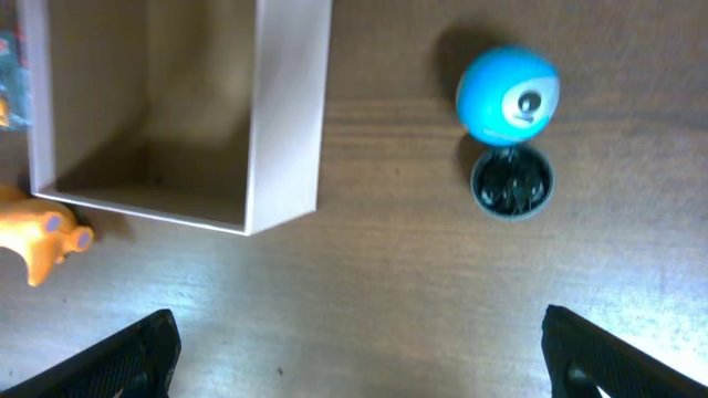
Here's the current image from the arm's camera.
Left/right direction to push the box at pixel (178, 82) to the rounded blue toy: right.
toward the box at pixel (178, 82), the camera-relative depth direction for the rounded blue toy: farther
